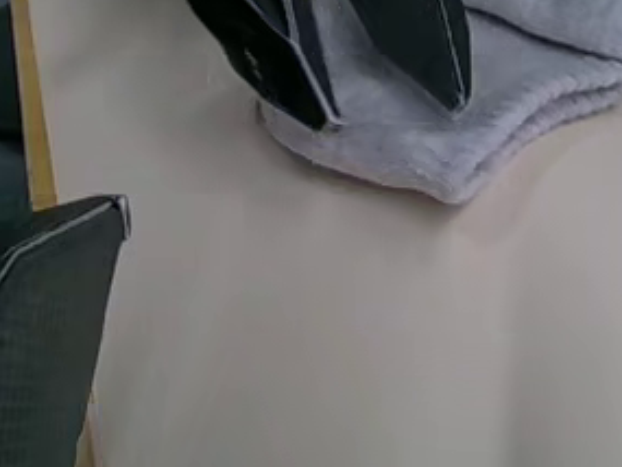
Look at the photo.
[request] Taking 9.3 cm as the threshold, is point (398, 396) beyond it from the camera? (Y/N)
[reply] Y
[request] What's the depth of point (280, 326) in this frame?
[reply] I'd say 17.6 cm.
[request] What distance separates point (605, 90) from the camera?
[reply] It's roughly 20.5 cm from the lens.
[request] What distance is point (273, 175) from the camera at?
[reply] Its depth is about 20.3 cm.
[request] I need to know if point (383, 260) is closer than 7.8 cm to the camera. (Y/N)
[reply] N
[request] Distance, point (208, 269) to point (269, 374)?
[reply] I get 3.0 cm.
